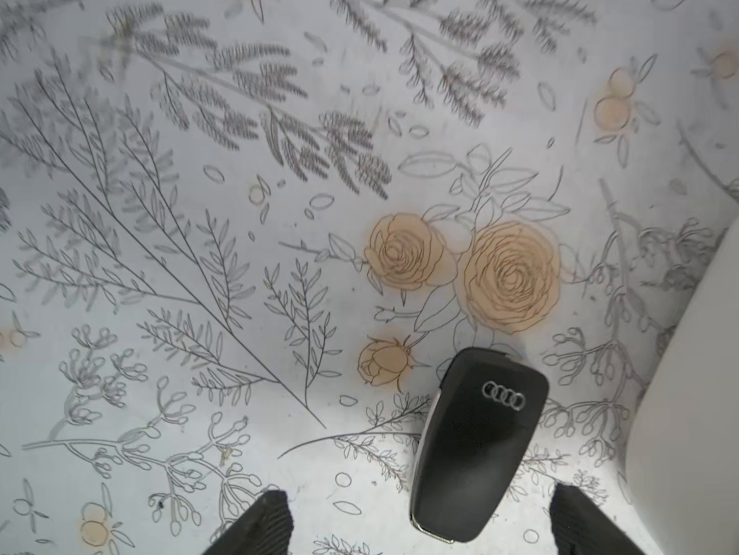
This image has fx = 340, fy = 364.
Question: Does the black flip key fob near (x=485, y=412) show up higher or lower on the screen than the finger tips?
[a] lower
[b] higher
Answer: [b]

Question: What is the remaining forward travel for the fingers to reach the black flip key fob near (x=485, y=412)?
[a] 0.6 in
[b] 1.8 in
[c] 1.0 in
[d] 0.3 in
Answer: [c]

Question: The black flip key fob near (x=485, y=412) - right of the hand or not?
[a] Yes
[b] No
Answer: [a]

